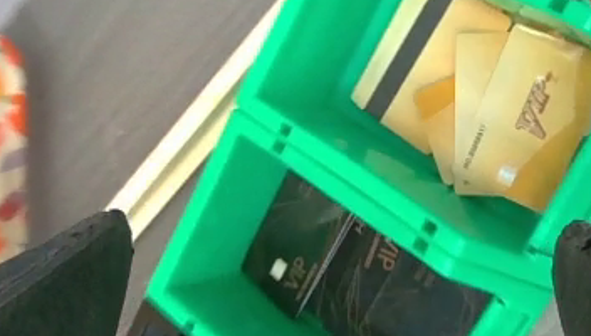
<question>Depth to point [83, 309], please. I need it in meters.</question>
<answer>about 0.129 m</answer>
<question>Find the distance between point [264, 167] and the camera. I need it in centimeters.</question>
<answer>about 42.1 cm</answer>
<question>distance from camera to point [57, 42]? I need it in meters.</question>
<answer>about 0.559 m</answer>
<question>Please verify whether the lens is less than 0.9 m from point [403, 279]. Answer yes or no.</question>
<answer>yes</answer>
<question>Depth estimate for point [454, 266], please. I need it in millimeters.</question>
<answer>about 322 mm</answer>
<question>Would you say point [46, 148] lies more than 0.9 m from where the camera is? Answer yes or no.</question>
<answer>no</answer>
